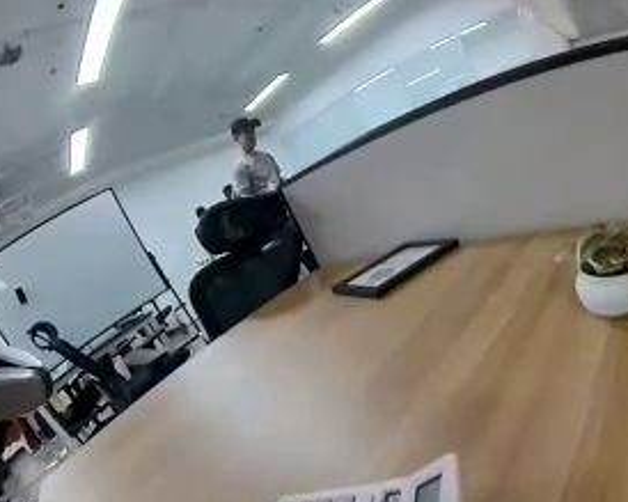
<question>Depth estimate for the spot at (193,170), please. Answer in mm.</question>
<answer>6564 millimeters</answer>
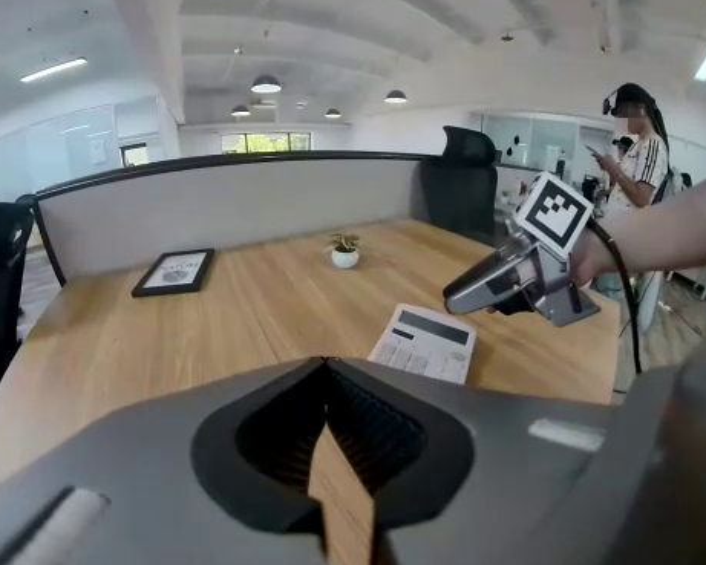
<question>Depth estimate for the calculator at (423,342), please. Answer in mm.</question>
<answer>316 millimeters</answer>
